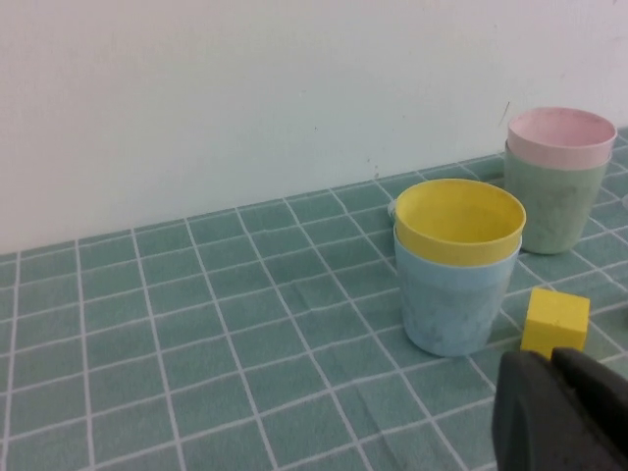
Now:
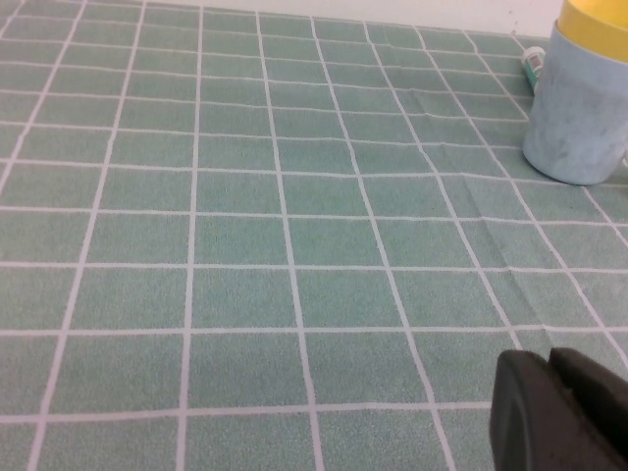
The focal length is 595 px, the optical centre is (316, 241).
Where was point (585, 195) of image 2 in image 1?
[470, 366]
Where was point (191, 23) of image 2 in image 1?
[69, 265]
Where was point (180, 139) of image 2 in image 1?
[73, 431]
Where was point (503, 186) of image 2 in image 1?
[395, 382]
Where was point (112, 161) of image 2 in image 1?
out of view
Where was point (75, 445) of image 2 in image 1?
out of view
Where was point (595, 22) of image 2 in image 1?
[424, 238]
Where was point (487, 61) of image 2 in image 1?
[358, 220]
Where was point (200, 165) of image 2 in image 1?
[97, 460]
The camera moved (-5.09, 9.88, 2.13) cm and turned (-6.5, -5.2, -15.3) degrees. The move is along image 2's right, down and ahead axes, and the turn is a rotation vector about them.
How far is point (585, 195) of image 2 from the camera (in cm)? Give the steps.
Match in image 1: (470, 366)
Lens distortion: small
Corrected for the turn = (470, 366) rotated by (6.5, 5.2, 15.3) degrees = (494, 343)
Shift in y = 343 - 195 = 148 px
Pixels from centre = 343 - 241 = 102 px
Depth = (focal length * move down - pixels from centre * move ahead) / shift = (595 * 9.88 - 102 * 2.13) / 148 = (5878.6 - 217.26) / 148 = 5661.34 / 148 = 38.3 cm
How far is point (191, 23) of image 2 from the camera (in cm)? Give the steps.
Match in image 1: (69, 265)
Lens distortion: small
Corrected for the turn = (69, 265) rotated by (6.5, 5.2, 15.3) degrees = (139, 141)
Shift in y = 141 - 23 = 118 px
Pixels from centre = 141 - 241 = -100 px
Depth = (focal length * move down - pixels from centre * move ahead) / shift = (595 * 9.88 - (-100) * 2.13) / 118 = (5878.6 - (-213)) / 118 = 6091.6 / 118 = 51.6 cm
